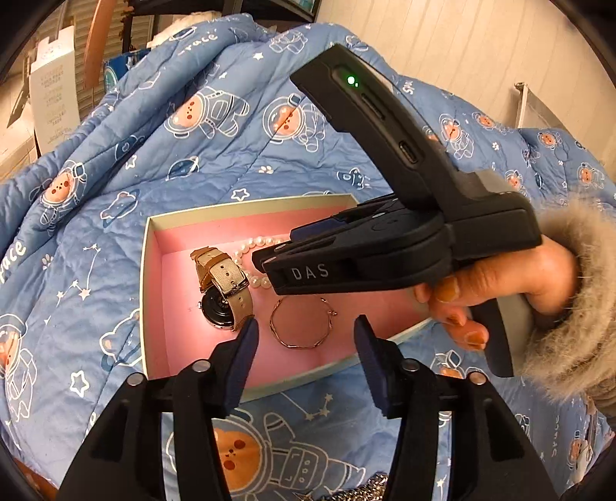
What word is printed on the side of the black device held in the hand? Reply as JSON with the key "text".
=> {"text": "DAS"}
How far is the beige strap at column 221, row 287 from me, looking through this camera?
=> About 0.134 m.
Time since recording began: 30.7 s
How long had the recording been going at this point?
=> The recording had been going for 30.7 s.
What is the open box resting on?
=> It is resting on a padded blue quilt or blanket.
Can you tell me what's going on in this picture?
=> A hand holds a black gripper-like device over an open pink-lined box containing a watch, a string of pearl-like beads and a thin bracelet, with another pair of black gripper jaws in the foreground.
